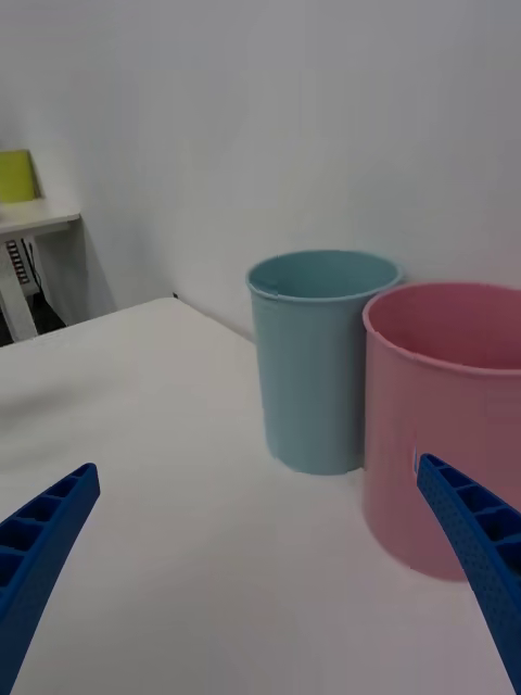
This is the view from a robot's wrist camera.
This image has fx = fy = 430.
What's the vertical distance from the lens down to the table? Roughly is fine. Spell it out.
thirty-seven centimetres
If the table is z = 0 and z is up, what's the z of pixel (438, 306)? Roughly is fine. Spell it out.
twenty centimetres
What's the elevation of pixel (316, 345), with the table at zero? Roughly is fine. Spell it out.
eighteen centimetres
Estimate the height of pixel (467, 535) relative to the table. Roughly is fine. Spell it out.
twenty-seven centimetres
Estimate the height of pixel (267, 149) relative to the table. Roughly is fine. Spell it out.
thirty-three centimetres
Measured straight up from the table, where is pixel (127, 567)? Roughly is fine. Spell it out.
zero centimetres
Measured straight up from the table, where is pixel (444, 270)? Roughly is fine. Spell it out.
twenty-two centimetres
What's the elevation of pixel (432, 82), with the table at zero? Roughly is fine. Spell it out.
thirty-nine centimetres
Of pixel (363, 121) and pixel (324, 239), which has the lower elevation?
pixel (324, 239)
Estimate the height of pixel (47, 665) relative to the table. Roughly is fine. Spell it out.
zero centimetres
